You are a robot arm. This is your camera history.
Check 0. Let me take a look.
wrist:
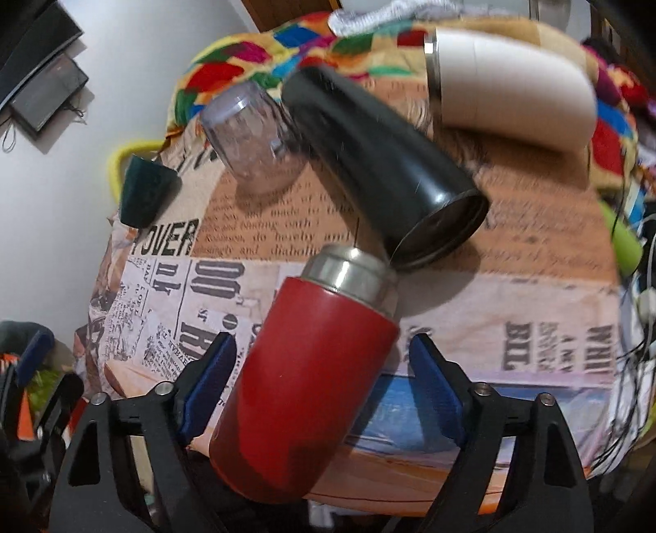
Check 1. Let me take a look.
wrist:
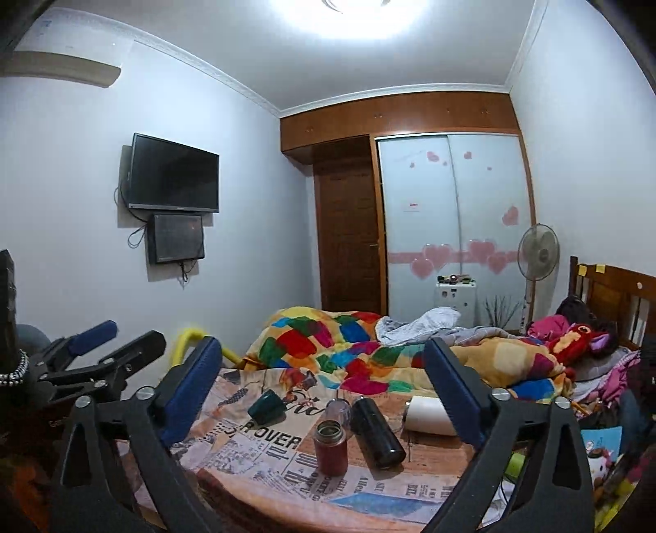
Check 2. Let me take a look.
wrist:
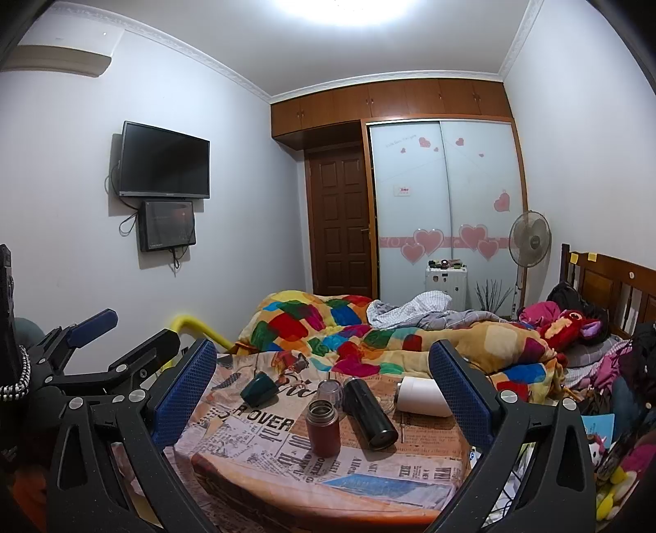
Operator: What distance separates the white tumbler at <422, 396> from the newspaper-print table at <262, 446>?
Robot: 35.9 centimeters
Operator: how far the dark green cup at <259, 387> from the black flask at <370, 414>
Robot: 28.5 centimeters
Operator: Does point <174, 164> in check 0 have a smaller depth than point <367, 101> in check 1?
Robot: yes
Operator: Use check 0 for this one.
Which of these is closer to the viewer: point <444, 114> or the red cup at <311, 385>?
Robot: the red cup at <311, 385>
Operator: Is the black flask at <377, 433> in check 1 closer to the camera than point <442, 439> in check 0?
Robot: no
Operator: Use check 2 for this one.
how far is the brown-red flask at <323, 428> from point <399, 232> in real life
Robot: 213.9 centimeters
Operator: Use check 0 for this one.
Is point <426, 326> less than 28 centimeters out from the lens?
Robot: yes
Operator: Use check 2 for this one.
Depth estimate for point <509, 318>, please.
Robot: 188.7 centimeters
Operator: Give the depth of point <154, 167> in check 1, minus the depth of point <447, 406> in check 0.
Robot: 108.5 centimeters
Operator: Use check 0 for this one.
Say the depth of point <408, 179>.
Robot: 9.9 centimeters
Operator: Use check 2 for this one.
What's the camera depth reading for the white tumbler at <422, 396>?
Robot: 45.9 centimeters
